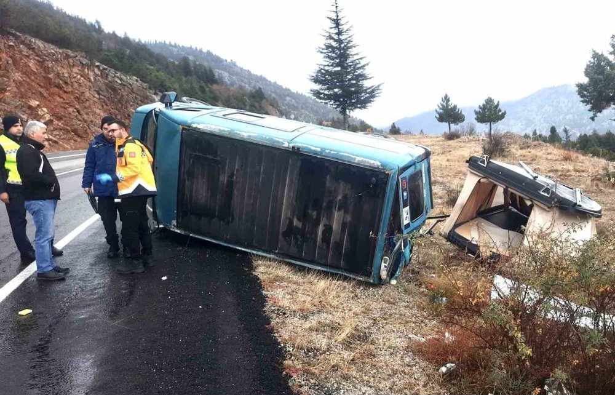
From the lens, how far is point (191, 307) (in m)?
4.07

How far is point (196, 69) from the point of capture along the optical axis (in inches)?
1748

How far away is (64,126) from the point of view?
2072cm

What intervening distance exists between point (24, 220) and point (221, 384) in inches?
134

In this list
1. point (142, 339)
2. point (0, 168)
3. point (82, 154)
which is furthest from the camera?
point (82, 154)

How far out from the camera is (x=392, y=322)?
4.18 m

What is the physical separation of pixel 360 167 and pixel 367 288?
57.5 inches

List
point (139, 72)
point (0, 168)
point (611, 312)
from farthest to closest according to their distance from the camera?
point (139, 72) > point (0, 168) > point (611, 312)

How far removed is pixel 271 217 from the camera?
16.6ft

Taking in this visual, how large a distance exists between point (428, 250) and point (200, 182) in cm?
373

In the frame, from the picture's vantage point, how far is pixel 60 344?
3.34 metres

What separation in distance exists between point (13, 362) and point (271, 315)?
81.7 inches

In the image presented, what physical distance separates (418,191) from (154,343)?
3565mm

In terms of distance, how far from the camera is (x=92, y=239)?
19.1ft

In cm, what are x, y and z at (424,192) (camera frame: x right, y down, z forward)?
(158, -7, 550)

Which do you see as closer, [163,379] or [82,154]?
[163,379]

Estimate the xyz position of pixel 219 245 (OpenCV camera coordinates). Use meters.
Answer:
(-1.21, 0.66, 5.63)

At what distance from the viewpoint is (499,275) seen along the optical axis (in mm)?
3850

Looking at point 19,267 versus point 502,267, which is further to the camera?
point 19,267

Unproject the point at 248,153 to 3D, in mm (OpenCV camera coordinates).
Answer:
(-732, -542, 5047)

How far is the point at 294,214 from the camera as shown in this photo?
498 centimetres

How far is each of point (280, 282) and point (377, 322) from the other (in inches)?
48.5

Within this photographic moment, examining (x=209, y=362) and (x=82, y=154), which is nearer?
(x=209, y=362)
